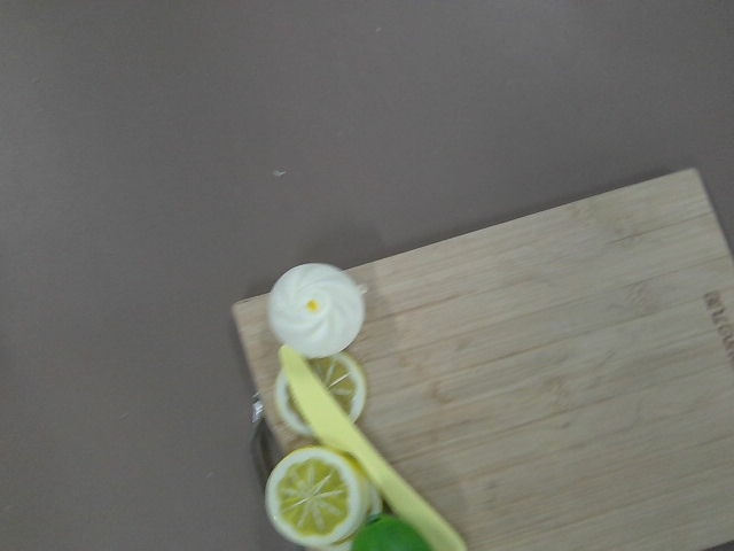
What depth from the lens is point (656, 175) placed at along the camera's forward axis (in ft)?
1.240

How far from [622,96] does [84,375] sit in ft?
1.399

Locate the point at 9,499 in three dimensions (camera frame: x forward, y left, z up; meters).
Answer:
(0.354, 0.239, -0.148)

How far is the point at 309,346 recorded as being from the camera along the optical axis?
32.3cm

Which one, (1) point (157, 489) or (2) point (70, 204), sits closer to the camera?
(1) point (157, 489)

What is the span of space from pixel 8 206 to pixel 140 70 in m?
0.135

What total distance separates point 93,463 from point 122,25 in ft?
1.026

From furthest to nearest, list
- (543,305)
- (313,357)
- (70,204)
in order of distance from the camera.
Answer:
(70,204), (543,305), (313,357)

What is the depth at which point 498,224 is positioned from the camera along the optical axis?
1.229ft

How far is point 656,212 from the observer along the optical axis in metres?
0.361

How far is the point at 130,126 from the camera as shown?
384mm

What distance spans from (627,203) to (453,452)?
0.668 feet

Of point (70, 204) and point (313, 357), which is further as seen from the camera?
point (70, 204)

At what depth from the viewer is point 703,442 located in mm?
342

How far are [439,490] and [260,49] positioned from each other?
1.086ft

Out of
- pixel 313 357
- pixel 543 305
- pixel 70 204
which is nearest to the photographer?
pixel 313 357

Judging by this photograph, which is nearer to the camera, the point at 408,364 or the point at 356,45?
the point at 408,364

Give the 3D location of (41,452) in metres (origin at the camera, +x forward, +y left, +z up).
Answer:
(0.358, 0.219, -0.117)

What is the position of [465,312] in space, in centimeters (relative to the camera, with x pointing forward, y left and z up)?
(35.3, -6.5, -2.3)

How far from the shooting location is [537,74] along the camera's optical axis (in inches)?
15.25

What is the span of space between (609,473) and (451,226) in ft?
0.624

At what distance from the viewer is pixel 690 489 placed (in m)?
0.339

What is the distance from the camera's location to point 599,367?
1.141 feet
